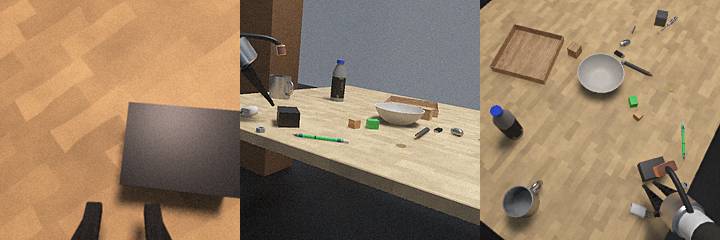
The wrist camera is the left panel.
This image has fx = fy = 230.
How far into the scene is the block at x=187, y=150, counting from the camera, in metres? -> Maybe 0.136 metres.
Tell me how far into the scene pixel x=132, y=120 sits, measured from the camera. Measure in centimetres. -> Around 14.4 centimetres.
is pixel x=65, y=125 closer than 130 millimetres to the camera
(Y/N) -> N
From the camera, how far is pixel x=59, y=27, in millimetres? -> Around 218 millimetres.
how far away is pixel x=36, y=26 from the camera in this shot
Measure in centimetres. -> Its depth is about 22.0 centimetres.
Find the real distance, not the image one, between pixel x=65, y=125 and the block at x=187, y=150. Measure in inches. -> roughly 4.0 inches
